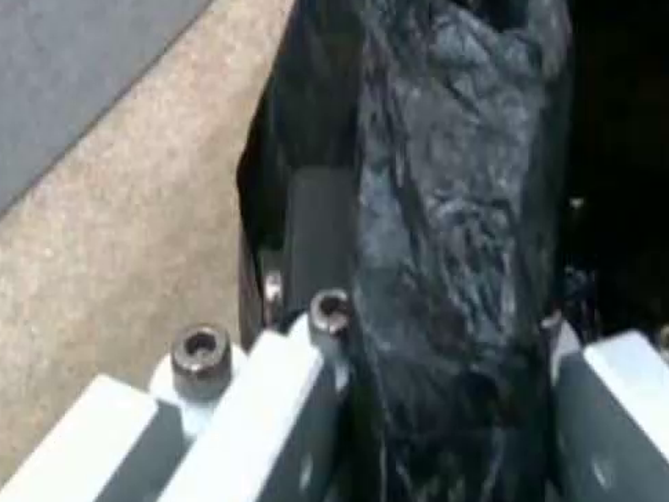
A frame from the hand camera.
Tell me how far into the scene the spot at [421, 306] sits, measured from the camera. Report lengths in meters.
Somewhere near 0.092 metres.
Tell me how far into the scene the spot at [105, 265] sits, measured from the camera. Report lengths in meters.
It's roughly 0.525 metres from the lens.
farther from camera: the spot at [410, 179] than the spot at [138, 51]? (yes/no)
No
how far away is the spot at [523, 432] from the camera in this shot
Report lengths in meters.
The camera is 0.092 metres from the spot at [523, 432].
